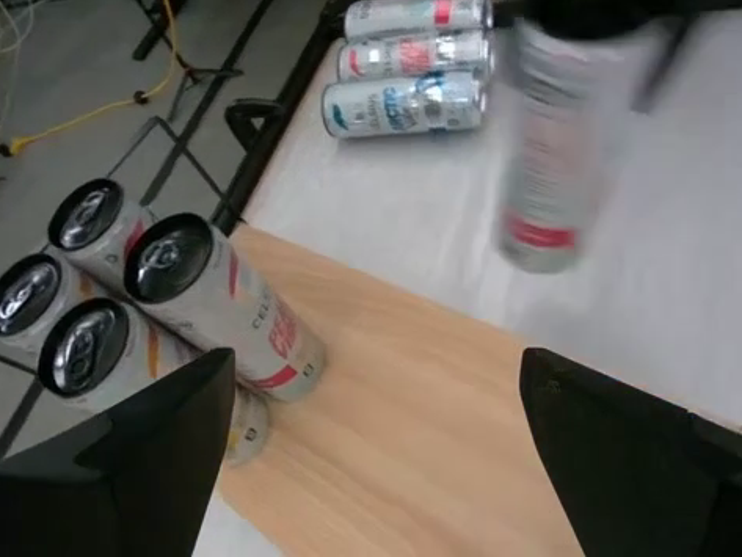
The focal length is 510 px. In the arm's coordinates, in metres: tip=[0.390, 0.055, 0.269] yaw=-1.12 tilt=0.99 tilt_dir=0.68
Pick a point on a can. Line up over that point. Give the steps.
Can: at (195, 287)
Spot straight below the gripper: (478, 525)
Error right in the image ~ -0.104 m
Error up in the image ~ 0.089 m
Image right, in the arm's axes = (cos(yaw), sin(yaw)) = (cos(-1.12), sin(-1.12)) = (0.436, -0.900)
Image up, in the arm's axes = (-sin(yaw), cos(yaw)) = (0.900, 0.436)
Move = error right * image right + error up * image up = -0.104 * (0.436, -0.900) + 0.089 * (0.900, 0.436) = (0.035, 0.132) m
Target = tip + move = (0.390, 0.055) + (0.035, 0.132) = (0.425, 0.187) m
Length of the move = sqrt(0.035**2 + 0.132**2) = 0.137 m
Lined up to begin with (within 0.02 m)? 0.137 >= 0.02, so no
